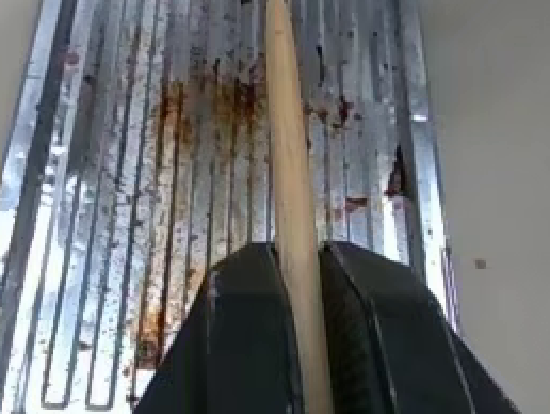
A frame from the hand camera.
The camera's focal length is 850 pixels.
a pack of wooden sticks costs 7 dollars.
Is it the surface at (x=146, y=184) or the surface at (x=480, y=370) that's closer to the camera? Going with the surface at (x=480, y=370).
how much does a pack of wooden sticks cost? a pack of wooden sticks costs 7 dollars.
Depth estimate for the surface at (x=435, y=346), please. I'd estimate 7.2 centimeters.
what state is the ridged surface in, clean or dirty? dirty, with stains and bits
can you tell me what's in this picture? a black gripper is holding a pale wooden stick over a shiny, ridged metal surface with brown and dark red stains, with a plain light surface around it.
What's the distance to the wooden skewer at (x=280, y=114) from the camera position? Estimated at 13.1 centimeters.
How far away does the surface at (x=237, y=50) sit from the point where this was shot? Looks like 31.4 centimeters.
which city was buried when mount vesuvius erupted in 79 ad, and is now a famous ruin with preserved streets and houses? that was pompeii, the roman city near modern naples.
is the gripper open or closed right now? closed, gripping something
